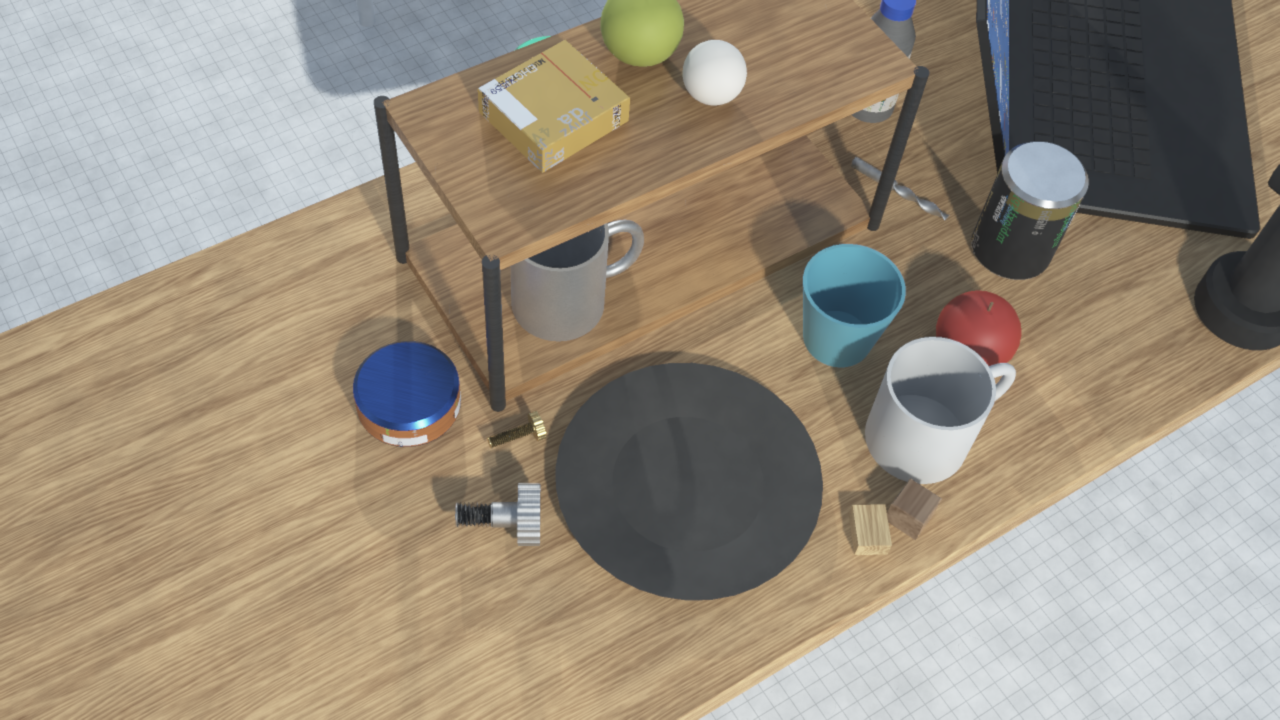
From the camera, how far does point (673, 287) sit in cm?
120.8

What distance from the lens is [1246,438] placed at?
2.04m

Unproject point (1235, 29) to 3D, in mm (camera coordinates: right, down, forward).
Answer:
(615, -341, 1435)

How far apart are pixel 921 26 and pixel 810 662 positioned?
837 millimetres

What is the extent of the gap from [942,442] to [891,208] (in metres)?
0.30

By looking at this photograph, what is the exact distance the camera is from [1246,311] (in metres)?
1.21

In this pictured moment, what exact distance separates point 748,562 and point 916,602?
2.835ft

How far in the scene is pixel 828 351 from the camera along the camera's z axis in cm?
116.9

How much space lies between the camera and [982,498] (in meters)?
1.13

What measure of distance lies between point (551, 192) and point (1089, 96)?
628mm

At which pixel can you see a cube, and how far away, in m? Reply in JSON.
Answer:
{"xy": [913, 509], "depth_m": 1.087}

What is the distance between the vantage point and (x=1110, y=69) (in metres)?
1.39

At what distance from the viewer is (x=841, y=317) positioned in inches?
47.82

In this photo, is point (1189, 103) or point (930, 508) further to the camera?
point (1189, 103)

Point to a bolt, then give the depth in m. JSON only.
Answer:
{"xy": [520, 431], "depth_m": 1.120}

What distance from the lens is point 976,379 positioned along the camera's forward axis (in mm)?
1113

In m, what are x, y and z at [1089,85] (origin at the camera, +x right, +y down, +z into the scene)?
(0.445, -0.272, 1.376)

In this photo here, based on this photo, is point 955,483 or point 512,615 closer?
point 512,615
